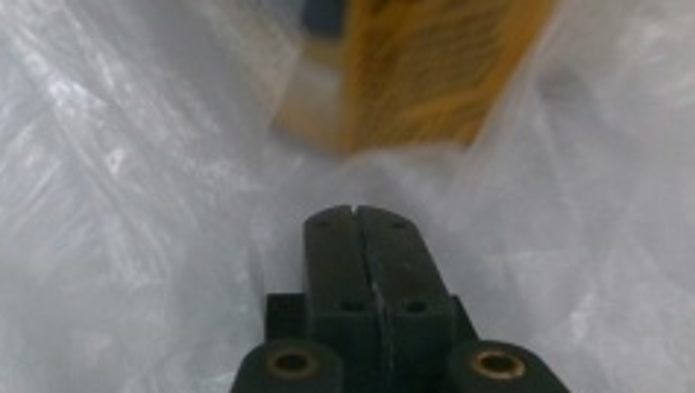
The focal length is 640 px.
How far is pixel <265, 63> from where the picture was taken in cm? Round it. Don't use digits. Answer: twelve centimetres
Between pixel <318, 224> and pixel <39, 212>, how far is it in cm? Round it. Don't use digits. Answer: five centimetres
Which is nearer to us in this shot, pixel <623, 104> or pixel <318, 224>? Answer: pixel <318, 224>
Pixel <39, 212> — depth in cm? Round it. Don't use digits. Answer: eleven centimetres
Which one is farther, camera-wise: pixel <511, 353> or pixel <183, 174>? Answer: pixel <183, 174>
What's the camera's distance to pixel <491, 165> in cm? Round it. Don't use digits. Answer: twelve centimetres
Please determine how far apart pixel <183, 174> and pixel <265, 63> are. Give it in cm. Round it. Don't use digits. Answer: three centimetres
